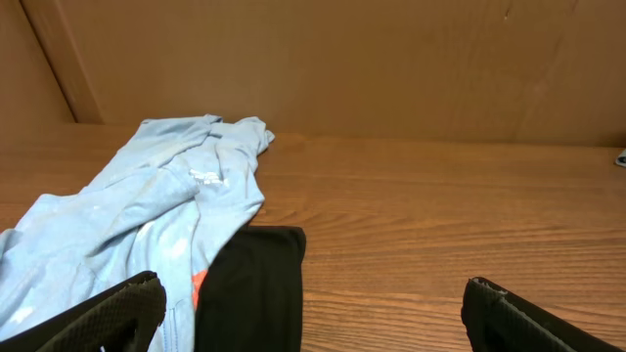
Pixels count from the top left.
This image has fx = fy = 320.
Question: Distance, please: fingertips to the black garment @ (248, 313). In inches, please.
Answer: 7.4

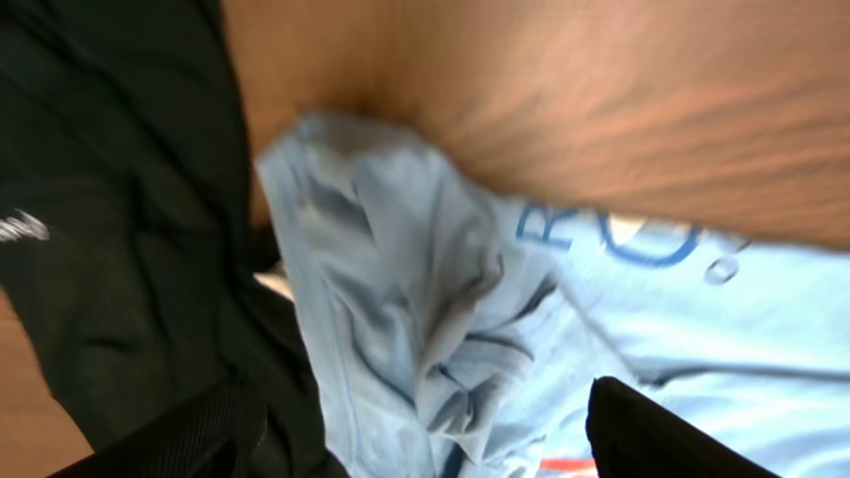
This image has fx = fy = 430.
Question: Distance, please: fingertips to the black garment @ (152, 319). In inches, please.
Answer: 9.8

